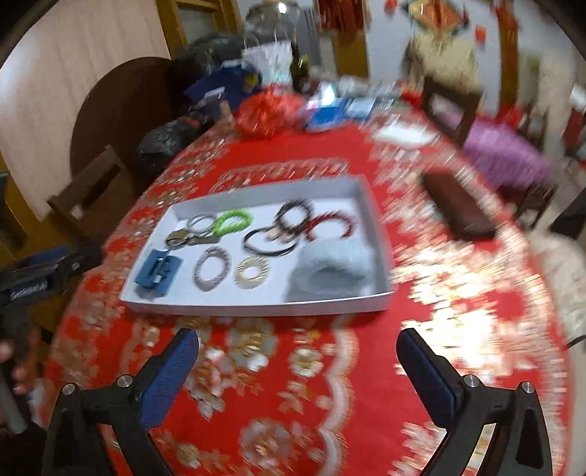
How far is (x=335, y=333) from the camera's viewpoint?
211mm

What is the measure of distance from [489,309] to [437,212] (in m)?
0.17

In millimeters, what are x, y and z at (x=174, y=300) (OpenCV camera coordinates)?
(-155, 78, 272)

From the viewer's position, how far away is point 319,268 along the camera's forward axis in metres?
0.22

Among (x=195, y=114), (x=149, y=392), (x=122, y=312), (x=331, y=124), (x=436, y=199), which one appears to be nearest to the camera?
(x=149, y=392)

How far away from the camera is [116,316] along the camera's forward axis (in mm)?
272

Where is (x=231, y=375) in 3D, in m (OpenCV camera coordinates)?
(-0.060, 0.131, 0.195)

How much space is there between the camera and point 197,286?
283 mm

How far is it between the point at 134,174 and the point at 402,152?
3.383 ft

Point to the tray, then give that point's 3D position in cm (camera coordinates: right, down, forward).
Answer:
[254,307], at (-3.7, 6.6, 21.5)

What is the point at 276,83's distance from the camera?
803 millimetres

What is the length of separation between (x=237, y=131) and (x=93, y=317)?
720 mm

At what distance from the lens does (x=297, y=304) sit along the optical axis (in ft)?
0.68

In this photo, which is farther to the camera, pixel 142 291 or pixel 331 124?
pixel 331 124

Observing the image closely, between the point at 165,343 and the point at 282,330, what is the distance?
0.478ft

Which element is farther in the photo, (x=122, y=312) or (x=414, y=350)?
(x=122, y=312)

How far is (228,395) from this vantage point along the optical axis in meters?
0.18

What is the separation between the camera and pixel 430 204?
322 millimetres
